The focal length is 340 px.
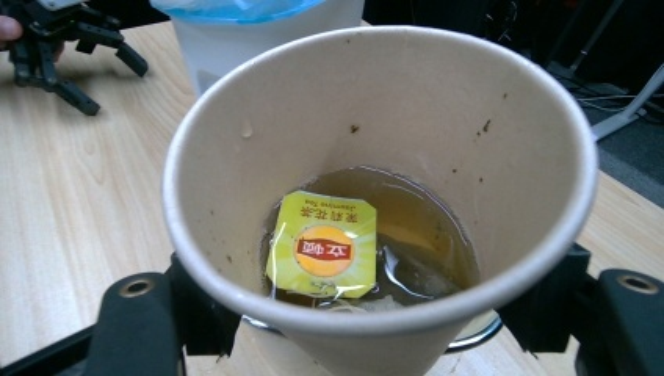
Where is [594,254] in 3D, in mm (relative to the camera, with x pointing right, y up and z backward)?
(247, -63, -317)

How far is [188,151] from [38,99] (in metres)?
0.472

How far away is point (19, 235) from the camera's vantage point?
28.8 centimetres

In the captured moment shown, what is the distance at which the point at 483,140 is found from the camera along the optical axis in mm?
92

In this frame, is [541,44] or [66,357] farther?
[541,44]

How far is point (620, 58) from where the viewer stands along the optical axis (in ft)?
5.616

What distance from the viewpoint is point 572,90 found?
1.786m

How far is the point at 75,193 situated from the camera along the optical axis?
0.321 meters

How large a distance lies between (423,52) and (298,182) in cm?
6.5

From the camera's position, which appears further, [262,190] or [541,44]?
[541,44]

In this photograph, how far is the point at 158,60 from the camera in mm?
480

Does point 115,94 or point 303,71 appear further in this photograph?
point 115,94

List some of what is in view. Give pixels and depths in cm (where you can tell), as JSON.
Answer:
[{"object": "yellow tea bag tag", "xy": [323, 248]}, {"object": "cup", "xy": [376, 133], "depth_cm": 12.4}]

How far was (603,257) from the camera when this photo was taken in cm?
31.6

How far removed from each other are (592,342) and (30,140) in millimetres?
483

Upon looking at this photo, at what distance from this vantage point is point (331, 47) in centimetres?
9.4

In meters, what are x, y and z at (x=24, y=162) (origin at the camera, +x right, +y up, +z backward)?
(-0.310, 0.026, -0.341)

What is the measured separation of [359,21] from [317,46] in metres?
0.307
